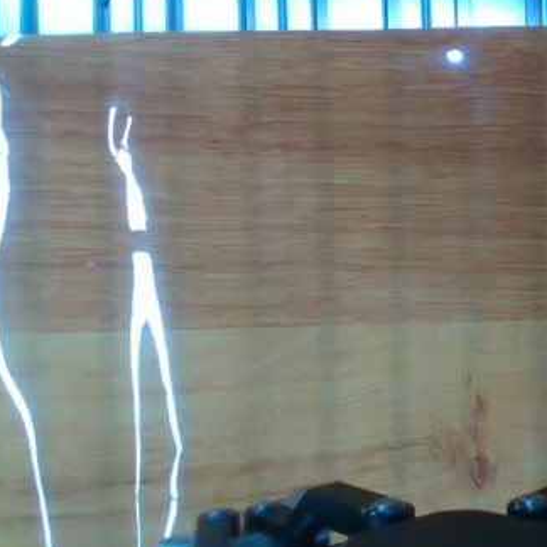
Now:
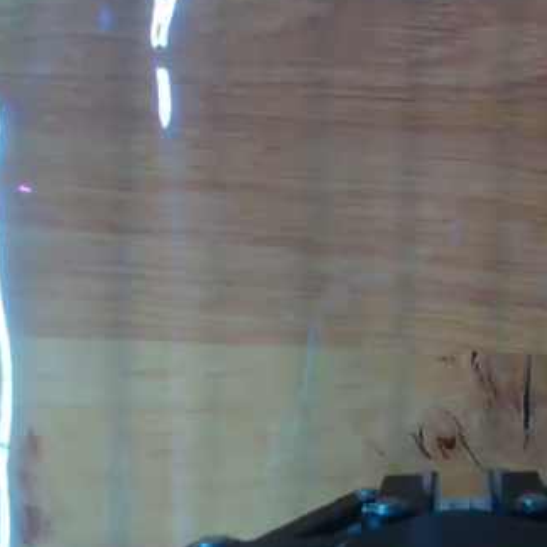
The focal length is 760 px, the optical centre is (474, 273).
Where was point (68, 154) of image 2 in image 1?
[500, 182]
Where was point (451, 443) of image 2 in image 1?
out of view
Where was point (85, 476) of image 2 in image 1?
[520, 428]
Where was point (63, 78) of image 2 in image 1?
[494, 127]
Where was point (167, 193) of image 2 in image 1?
out of view
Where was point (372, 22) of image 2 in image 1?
out of view
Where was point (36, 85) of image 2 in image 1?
[475, 133]
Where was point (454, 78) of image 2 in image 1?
out of view
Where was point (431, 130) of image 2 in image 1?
out of view
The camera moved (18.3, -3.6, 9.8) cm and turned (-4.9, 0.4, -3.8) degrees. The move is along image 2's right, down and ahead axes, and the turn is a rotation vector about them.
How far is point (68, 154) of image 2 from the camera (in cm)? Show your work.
In image 1: (500, 182)
Lens distortion: small
Without the rotation = (500, 182) rotated by (4.9, -0.4, 3.8) degrees = (503, 117)
Disparity in x = 503 - 68 = 435 px
Pixels from centre = 503 - 474 = 29 px
Depth = (focal length × move right - pixels from centre × move ahead) / disparity = (760 × 18.3 - 29 × 9.8) / 435 = (13908 - 284.2) / 435 = 13623.8 / 435 = 31.3 cm
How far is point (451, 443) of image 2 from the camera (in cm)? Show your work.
In image 1: out of view, so can't triangulate
Depth by eye ≈ 32.9 cm
